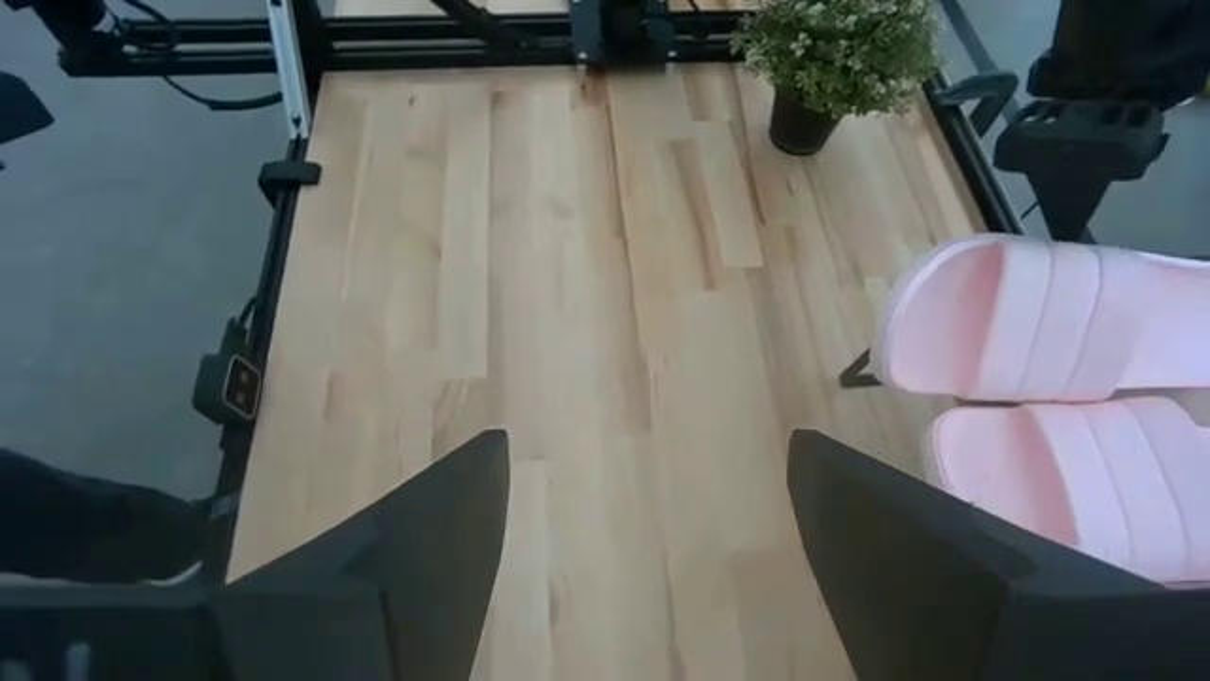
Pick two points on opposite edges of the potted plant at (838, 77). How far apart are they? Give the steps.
Real size ≈ 14.6 cm
Opposite edges: (764, 77), (929, 77)
Size in the image = 929 - 764 = 165 px
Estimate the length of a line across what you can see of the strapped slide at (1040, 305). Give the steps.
Real size ≈ 9.1 cm
Opposite edges: (1040, 241), (1040, 400)
Size in the image = 400 - 241 = 159 px
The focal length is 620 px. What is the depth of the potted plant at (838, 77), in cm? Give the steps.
Distance from the camera = focal length * real size / size in the image = 620 * 14.6 / 165 = 54.9 cm
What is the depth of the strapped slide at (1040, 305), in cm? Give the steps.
Distance from the camera = focal length * real size / size in the image = 620 * 9.1 / 159 = 35.5 cm
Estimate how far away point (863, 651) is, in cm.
8.3
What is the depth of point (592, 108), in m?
0.71
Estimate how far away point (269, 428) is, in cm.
51.6
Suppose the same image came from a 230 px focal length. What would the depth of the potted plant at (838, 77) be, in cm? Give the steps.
Distance from the camera = focal length * real size / size in the image = 230 * 14.6 / 165 = 20.4 cm
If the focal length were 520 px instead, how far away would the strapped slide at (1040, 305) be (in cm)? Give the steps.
Distance from the camera = focal length * real size / size in the image = 520 * 9.1 / 159 = 29.8 cm
